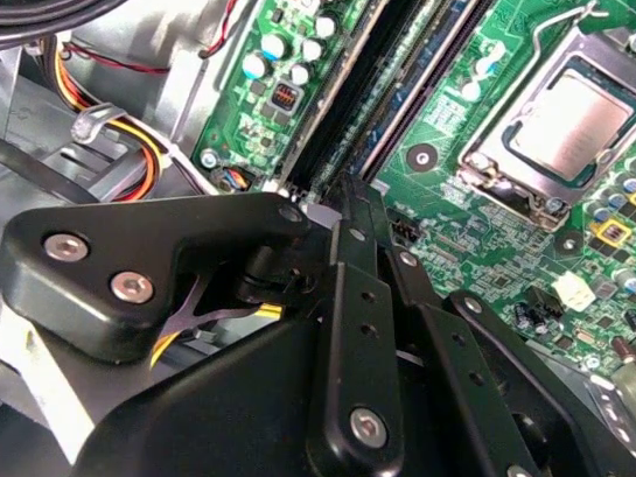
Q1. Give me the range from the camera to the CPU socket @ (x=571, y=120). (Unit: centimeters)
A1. 16.4 centimeters.

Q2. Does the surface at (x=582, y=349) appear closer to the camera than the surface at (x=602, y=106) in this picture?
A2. No.

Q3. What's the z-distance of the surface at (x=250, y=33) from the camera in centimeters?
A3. 16.0 centimeters.

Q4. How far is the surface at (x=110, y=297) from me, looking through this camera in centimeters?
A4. 7.1 centimeters.

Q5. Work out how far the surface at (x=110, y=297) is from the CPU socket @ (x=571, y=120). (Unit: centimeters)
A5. 16.3 centimeters.

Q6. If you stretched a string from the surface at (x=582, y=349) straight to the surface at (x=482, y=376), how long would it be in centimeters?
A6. 16.8 centimeters.

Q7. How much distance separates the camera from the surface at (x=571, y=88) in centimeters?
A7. 15.9 centimeters.

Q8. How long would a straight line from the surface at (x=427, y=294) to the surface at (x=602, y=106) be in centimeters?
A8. 10.3 centimeters.

